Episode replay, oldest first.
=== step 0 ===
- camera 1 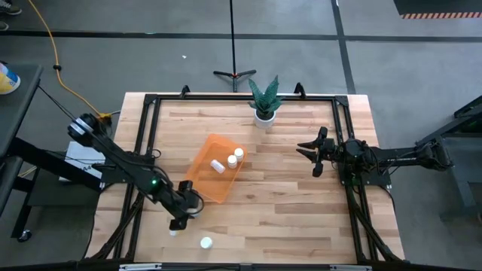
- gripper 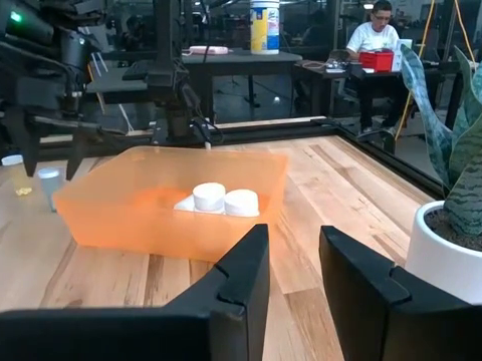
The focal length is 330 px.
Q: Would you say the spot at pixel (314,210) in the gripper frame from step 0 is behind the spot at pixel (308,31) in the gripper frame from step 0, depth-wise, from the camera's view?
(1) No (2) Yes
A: 1
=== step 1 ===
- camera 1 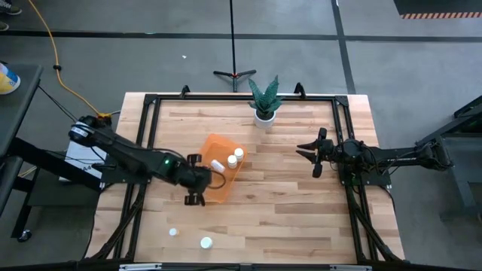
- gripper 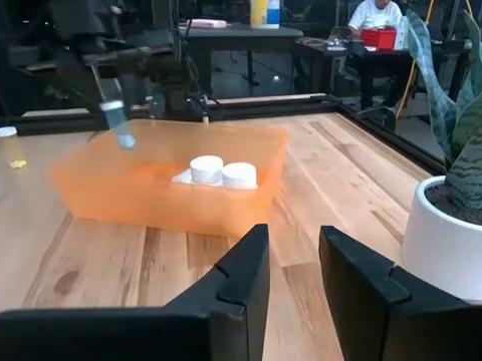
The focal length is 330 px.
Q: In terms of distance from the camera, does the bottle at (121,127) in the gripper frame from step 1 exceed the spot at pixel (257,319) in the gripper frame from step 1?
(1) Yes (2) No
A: 1
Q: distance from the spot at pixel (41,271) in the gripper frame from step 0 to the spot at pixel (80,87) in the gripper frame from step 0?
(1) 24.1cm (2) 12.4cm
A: 1
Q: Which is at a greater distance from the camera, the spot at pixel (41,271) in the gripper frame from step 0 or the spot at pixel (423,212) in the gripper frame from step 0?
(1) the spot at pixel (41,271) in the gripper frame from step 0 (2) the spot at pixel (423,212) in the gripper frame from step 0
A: 1
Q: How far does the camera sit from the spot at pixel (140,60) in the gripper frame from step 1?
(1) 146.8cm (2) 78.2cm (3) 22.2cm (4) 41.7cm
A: 4
